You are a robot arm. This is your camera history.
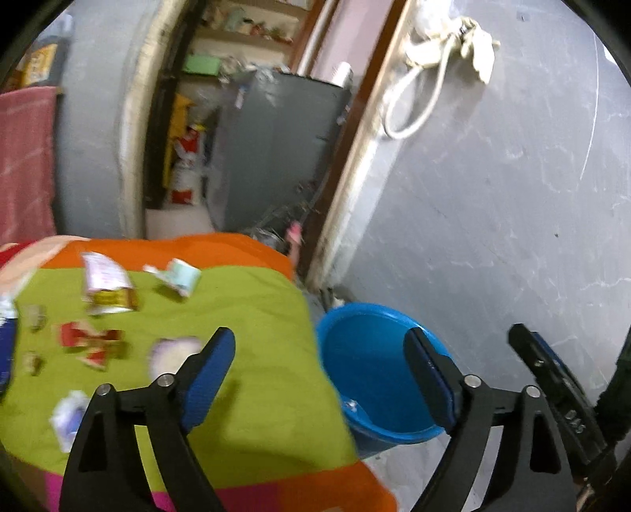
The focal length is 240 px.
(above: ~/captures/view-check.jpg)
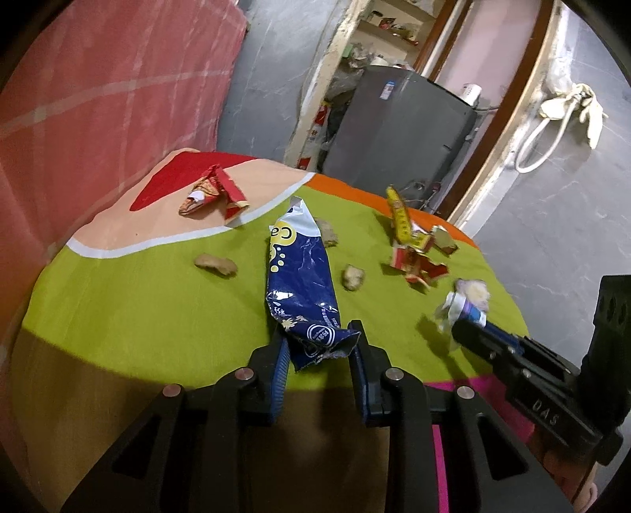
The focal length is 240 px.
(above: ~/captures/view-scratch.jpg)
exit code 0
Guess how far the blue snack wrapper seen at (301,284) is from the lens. approximately 14.6cm
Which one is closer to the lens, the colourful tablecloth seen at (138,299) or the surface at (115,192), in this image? the colourful tablecloth seen at (138,299)
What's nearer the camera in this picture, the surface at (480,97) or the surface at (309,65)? the surface at (309,65)
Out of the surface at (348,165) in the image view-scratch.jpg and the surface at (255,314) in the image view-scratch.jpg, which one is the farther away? the surface at (348,165) in the image view-scratch.jpg
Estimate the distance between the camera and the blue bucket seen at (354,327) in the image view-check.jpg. approximately 43.4cm
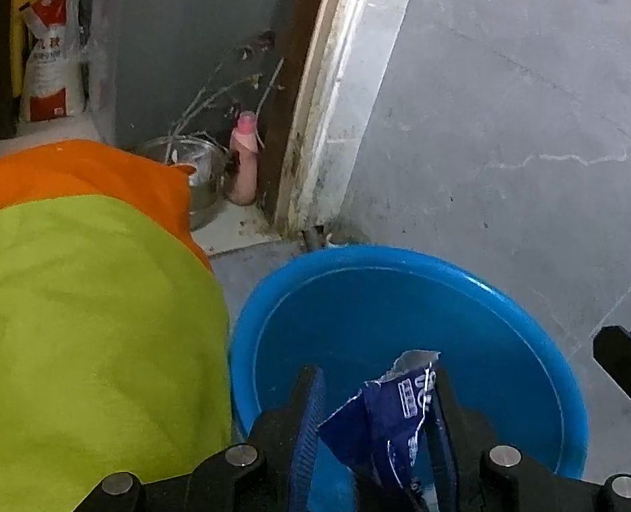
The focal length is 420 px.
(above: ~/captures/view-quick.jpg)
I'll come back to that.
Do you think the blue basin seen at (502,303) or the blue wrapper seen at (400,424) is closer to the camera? the blue wrapper
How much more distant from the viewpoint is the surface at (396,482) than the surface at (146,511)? approximately 2.8cm
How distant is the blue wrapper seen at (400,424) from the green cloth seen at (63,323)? approximately 11.9cm
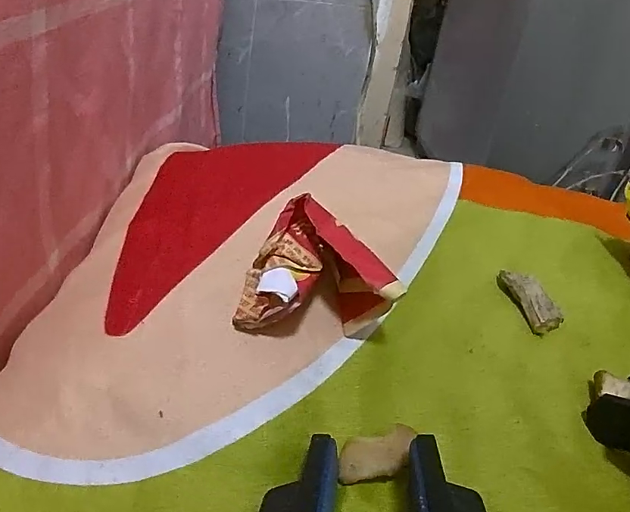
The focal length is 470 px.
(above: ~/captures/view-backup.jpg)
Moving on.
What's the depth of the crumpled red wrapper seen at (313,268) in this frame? approximately 14.5cm
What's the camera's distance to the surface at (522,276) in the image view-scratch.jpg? approximately 64.6cm
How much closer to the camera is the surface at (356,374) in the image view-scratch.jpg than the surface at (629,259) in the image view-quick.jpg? 34.6cm
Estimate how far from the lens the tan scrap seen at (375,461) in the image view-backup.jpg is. approximately 10.6cm
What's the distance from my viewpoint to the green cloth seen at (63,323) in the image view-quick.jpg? approximately 12.9cm
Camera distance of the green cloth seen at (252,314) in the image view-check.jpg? approximately 20.6cm
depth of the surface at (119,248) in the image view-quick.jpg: approximately 16.8cm
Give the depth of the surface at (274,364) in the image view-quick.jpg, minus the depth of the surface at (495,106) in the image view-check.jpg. -11.8cm
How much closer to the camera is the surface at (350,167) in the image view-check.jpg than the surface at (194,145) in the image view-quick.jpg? 15.6cm
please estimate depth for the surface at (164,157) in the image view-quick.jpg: approximately 91.9cm
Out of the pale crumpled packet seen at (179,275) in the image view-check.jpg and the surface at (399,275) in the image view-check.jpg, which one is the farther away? the surface at (399,275) in the image view-check.jpg
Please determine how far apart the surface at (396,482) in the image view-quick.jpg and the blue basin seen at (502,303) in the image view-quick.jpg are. approximately 29.0cm
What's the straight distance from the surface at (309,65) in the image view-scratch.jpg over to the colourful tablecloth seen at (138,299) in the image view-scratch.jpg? approximately 62.9cm
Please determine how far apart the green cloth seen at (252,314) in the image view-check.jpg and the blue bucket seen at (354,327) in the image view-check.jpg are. approximately 27.1cm
